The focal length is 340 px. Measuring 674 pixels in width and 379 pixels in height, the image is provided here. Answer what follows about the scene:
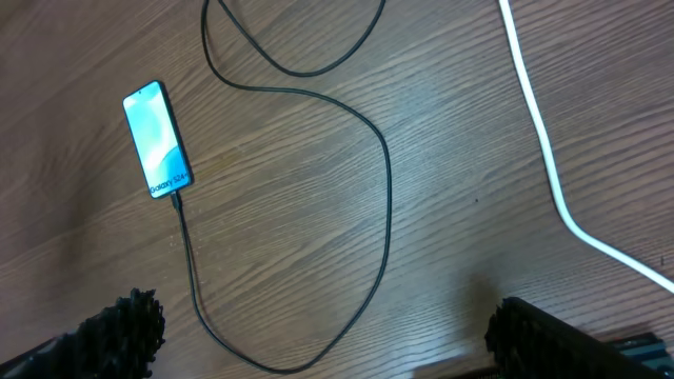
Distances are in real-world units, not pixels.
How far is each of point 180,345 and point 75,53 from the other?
0.485 meters

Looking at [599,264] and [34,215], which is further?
[34,215]

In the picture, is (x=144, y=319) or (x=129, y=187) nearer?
(x=144, y=319)

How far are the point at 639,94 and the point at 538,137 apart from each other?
0.309ft

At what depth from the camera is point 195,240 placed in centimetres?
48.2

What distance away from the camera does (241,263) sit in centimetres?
46.1

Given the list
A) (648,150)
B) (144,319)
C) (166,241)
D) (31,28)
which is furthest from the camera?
(31,28)

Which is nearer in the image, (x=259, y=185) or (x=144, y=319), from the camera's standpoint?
(x=144, y=319)

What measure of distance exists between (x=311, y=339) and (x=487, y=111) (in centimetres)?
34.5

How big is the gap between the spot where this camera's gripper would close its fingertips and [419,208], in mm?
311

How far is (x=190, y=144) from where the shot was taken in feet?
1.568

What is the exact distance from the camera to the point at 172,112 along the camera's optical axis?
1.586 ft

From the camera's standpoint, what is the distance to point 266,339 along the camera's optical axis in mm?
454

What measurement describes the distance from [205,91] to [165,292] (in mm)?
298

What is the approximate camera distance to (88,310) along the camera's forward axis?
0.547 m

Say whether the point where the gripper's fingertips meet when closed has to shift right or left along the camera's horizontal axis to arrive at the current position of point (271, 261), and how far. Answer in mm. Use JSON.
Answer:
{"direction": "left", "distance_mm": 82}

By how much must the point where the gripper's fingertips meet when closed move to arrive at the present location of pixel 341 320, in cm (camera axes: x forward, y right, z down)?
(32.8, 1.0, 12.9)

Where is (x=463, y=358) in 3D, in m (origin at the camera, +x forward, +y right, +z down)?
(0.369, 0.142, 0.186)

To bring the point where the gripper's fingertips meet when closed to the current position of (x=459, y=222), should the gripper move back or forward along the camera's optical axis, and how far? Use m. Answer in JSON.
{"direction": "forward", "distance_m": 0.283}

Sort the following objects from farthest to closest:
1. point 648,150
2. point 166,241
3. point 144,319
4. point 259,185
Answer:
point 166,241 > point 259,185 > point 648,150 > point 144,319

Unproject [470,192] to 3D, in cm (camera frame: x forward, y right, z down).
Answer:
(37.4, 15.0, 0.4)

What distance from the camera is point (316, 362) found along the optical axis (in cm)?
43.5

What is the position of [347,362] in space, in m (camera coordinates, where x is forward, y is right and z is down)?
(0.423, 0.016, 0.217)

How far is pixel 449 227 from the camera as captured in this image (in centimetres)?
38.2

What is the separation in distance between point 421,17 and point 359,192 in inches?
8.27

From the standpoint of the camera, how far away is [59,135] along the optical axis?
21.76 inches

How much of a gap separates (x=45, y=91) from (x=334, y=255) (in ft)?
1.813
